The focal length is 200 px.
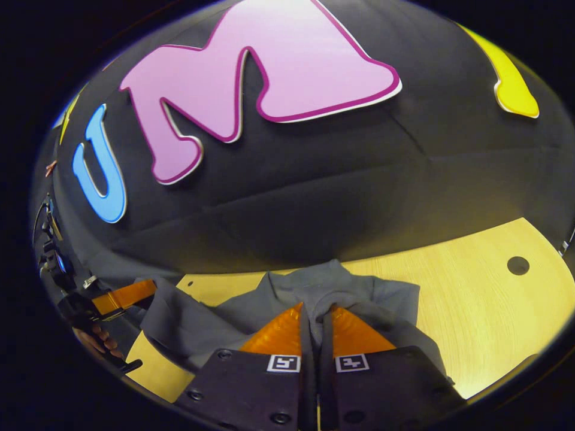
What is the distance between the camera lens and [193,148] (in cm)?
22.5

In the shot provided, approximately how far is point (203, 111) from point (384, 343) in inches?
11.55

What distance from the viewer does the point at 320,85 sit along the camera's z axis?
154 mm

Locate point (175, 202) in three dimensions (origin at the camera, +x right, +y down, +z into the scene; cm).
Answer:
(-20.5, -2.9, 30.7)

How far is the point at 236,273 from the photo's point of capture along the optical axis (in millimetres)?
543

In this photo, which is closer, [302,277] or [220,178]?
[220,178]

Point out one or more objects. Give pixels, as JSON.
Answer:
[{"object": "grey shirt", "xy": [313, 293]}]

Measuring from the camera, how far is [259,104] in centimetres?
17.9

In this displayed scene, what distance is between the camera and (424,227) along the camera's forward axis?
0.282 m

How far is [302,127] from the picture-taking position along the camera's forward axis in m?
0.196

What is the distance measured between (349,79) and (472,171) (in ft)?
0.761

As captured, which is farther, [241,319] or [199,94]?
[241,319]

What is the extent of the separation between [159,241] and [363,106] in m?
0.537

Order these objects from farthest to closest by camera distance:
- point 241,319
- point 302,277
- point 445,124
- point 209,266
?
point 209,266 → point 302,277 → point 241,319 → point 445,124

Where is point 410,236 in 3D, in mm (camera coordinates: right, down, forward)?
(229, 45, 306)

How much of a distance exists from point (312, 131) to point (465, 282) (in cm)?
37.3

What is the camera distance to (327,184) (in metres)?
0.248

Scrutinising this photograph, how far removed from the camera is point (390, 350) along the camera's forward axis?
0.054m
